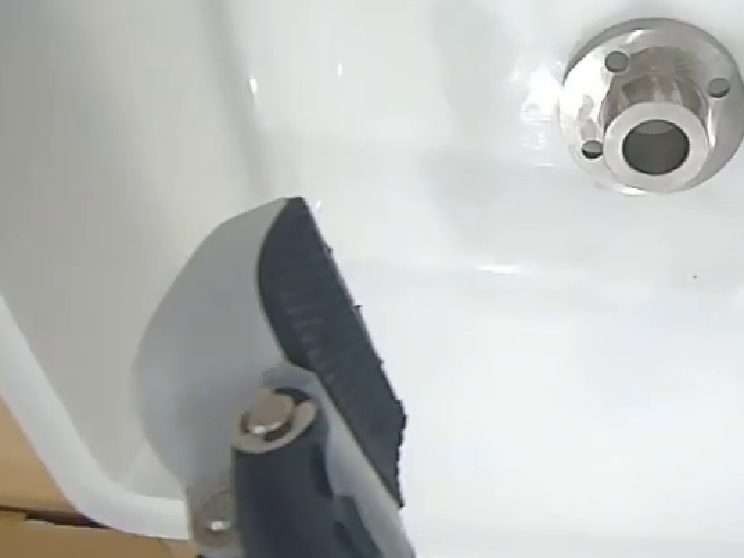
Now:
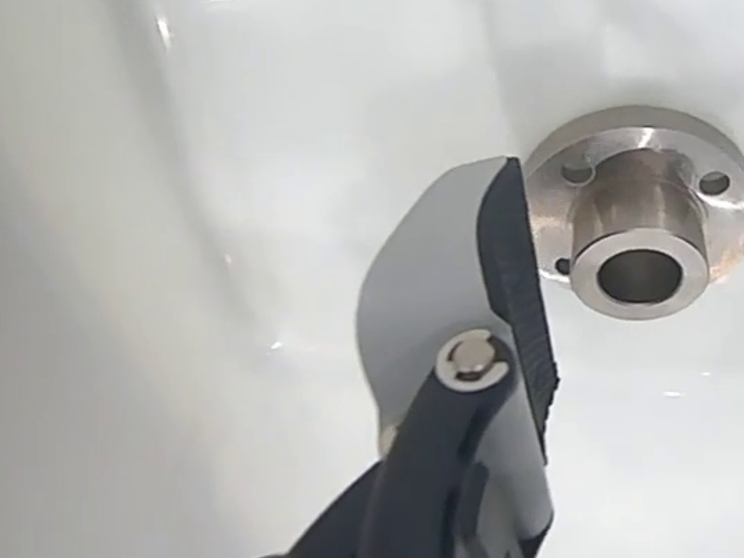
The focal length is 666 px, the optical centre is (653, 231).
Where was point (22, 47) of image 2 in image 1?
out of view
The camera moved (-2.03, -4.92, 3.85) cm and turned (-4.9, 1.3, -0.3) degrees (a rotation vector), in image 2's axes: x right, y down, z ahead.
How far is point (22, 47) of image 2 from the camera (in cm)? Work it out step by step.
In image 1: out of view, so can't triangulate
Estimated depth ~ 12.3 cm
